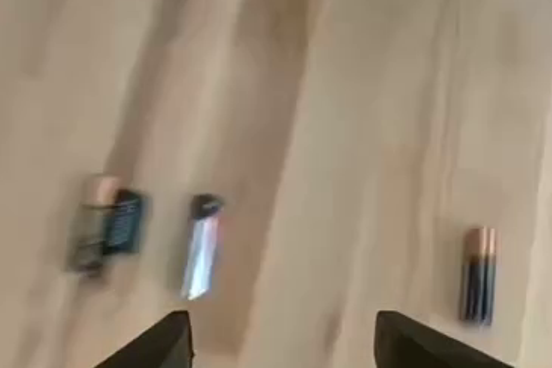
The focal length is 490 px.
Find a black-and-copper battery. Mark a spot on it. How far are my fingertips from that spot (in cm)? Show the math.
Where the fingertips would meet: pixel (293, 332), depth ~ 10.9 cm
Black-and-copper battery: pixel (483, 237), depth ~ 25.0 cm
Ahead = object depth - fingertip depth = 25.0 - 10.9 = 14.1 cm
Right of the fingertips ~ 11.0 cm
Down from the fingertips ~ -2.4 cm
Total distance = sqrt(ahead**2 + right**2 + down**2) = sqrt(14.1**2 + 11.0**2 + (-2.4)**2) = 18.0 cm
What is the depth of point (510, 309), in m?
0.245
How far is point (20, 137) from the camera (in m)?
0.248
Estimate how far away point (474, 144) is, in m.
0.260
